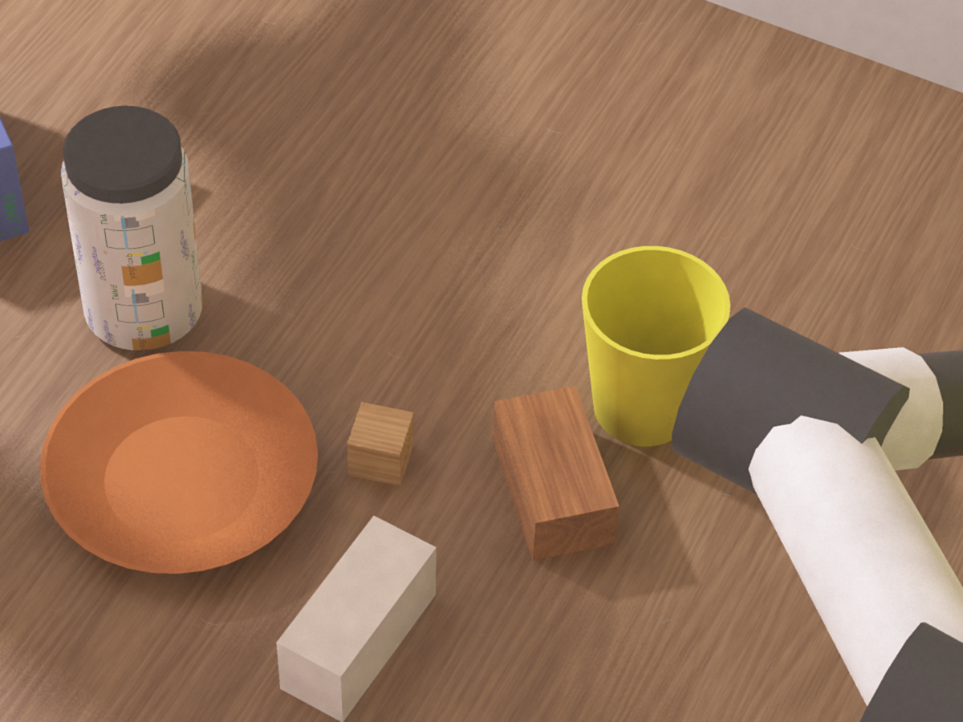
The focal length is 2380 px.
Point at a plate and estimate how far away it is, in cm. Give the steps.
Pixel: (178, 462)
Opposite edges: (40, 462), (316, 462)
Size in the image = 316 - 40 = 276 px
Actual size ≈ 16.0 cm
Depth = focal length × actual size / size in the image = 2380 × 16.0 / 276 = 138.0 cm
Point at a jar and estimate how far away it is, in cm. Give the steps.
Pixel: (132, 227)
Opposite edges: (71, 234), (194, 221)
Size in the image = √((194 - 71)² + (234 - 221)²) = 124 px
Actual size ≈ 7.2 cm
Depth = focal length × actual size / size in the image = 2380 × 7.2 / 124 = 138.2 cm
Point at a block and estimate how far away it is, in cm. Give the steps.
Pixel: (554, 472)
Opposite edges: (530, 394), (581, 549)
Size in the image = √((581 - 530)² + (549 - 394)²) = 163 px
Actual size ≈ 9.7 cm
Depth = focal length × actual size / size in the image = 2380 × 9.7 / 163 = 141.6 cm
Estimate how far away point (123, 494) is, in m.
1.388
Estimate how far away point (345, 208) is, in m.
1.539
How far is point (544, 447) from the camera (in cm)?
137.5
